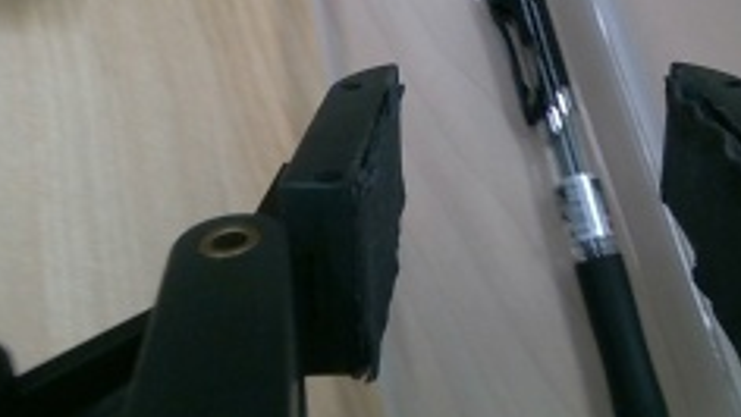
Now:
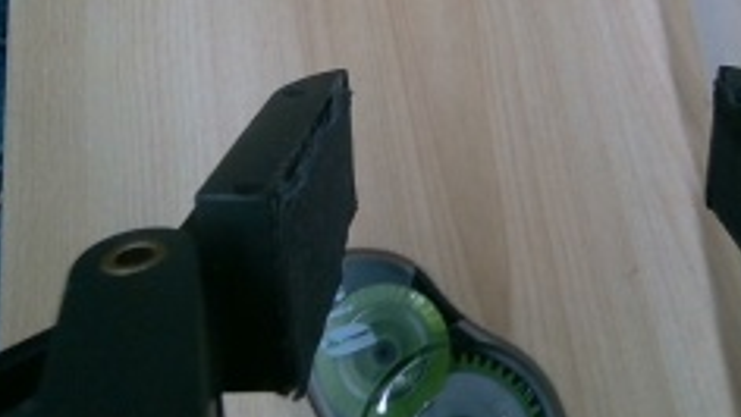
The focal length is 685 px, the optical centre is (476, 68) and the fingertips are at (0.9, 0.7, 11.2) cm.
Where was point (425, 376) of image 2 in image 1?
out of view
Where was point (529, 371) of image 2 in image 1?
out of view
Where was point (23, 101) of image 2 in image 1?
out of view
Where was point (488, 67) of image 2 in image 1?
[45, 151]
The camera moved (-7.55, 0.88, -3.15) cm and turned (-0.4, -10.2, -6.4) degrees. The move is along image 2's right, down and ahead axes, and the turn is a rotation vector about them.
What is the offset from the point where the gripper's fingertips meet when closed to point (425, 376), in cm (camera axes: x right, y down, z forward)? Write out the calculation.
In image 1: out of view, so can't triangulate
Depth ≈ 15.6 cm
Right of the camera = (x − centre x) × depth / focal length = (425 − 476) × 15.6 / 685 = -1.2 cm
Down from the camera = (y − centre y) × depth / focal length = (376 − 68) × 15.6 / 685 = 7.0 cm
From the fingertips = (right, down, depth) − fingertips = (-1.2, 7.0, 15.6) − (0.9, 0.7, 11.2) = (-2.1, 6.3, 4.4) cm
Is that point where the fingertips would close? no
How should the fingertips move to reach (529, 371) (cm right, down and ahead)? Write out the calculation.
In image 1: out of view, so can't triangulate
Depth ≈ 16.1 cm
Right of the camera = (x − centre x) × depth / focal length = (529 − 476) × 16.1 / 685 = 1.2 cm
Down from the camera = (y − centre y) × depth / focal length = (371 − 68) × 16.1 / 685 = 7.1 cm
From the fingertips = (right, down, depth) − fingertips = (1.2, 7.1, 16.1) − (0.9, 0.7, 11.2) = (0.3, 6.4, 4.9) cm
Is that point where the fingertips would close? no
